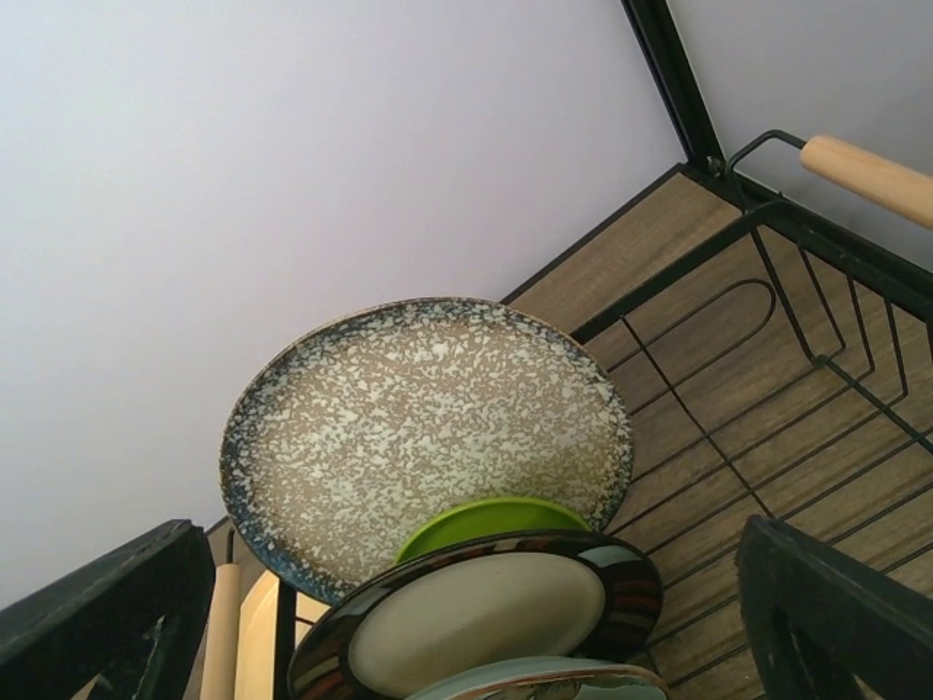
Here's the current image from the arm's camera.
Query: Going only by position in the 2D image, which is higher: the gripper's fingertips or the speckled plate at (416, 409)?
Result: the speckled plate at (416, 409)
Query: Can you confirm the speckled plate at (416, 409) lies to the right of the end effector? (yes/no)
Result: no
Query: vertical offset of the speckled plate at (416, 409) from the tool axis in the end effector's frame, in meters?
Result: down: 0.118 meters
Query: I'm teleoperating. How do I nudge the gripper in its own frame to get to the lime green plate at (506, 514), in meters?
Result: right: 0.024 meters, down: 0.184 meters, forward: 0.221 meters
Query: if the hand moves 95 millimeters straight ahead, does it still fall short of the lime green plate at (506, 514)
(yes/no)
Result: yes
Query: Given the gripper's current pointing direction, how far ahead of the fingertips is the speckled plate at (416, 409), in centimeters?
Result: 24.3 centimeters
